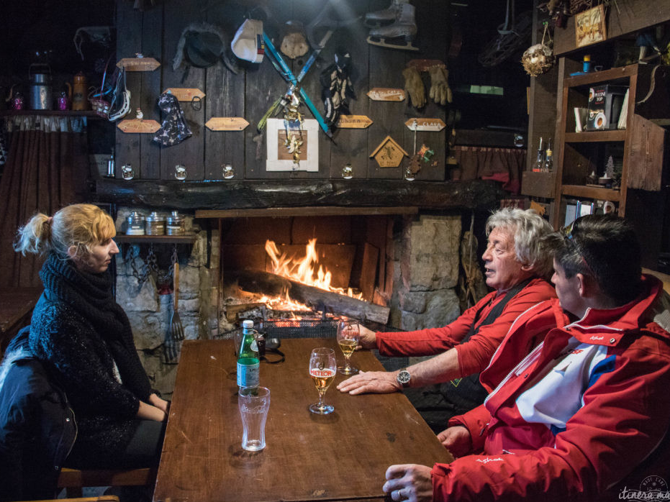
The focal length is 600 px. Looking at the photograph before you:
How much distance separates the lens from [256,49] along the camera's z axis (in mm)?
4584

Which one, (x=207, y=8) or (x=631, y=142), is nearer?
(x=631, y=142)

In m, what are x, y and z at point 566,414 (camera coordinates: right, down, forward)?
(0.75, 0.53, 1.95)

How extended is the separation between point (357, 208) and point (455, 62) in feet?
6.92

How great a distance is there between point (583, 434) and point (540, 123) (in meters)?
3.29

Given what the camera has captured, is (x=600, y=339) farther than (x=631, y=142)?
No

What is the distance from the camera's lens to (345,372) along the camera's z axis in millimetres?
2703

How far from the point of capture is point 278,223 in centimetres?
574

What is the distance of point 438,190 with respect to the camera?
16.3 feet

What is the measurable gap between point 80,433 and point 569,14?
3.50 meters

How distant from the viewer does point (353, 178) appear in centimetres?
495

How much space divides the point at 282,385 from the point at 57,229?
4.12 feet

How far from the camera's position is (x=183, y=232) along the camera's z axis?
465 centimetres

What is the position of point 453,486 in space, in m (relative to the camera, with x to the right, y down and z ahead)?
(0.34, 0.68, 1.73)

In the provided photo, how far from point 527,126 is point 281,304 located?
295cm

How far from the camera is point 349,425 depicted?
7.13 ft

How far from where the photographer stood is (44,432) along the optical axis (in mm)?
2291

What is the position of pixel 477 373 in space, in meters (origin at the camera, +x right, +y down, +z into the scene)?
(0.69, 0.59, 2.89)

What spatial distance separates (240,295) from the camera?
5.51 m

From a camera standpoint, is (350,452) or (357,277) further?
(357,277)

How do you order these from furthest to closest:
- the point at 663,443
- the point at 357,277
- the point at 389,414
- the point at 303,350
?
the point at 357,277 > the point at 303,350 > the point at 389,414 > the point at 663,443

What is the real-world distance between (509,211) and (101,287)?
2059 mm

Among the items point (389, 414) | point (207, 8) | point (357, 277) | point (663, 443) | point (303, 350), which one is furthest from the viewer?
point (357, 277)
